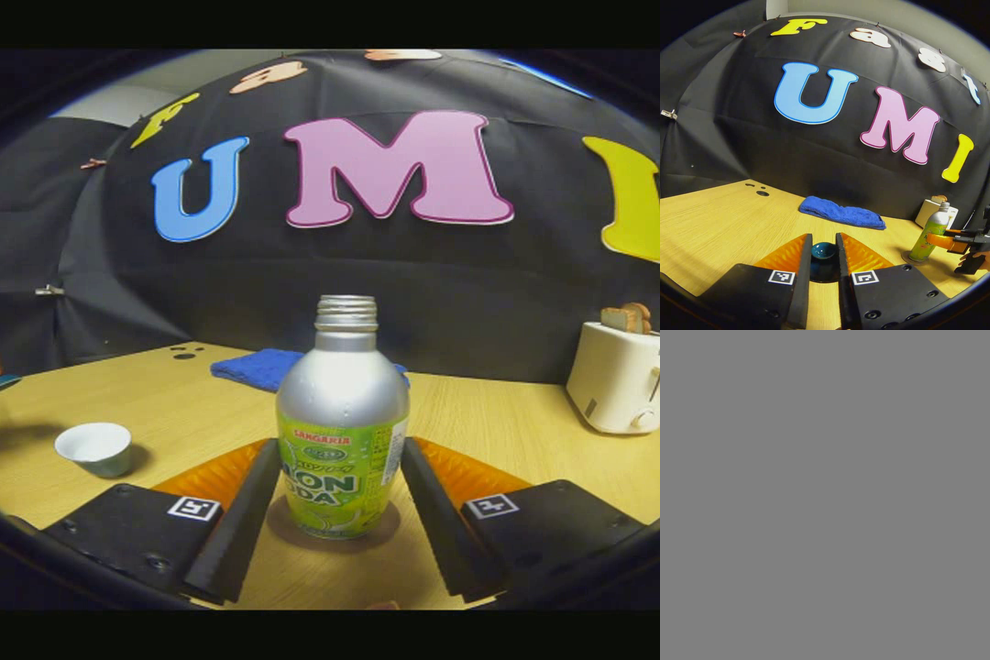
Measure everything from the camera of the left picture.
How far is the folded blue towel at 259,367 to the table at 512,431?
It's about 39.8 centimetres.
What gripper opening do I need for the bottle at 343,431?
I'd estimate 5.9 centimetres.
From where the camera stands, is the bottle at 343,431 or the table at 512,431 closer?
It looks like the bottle is nearer.
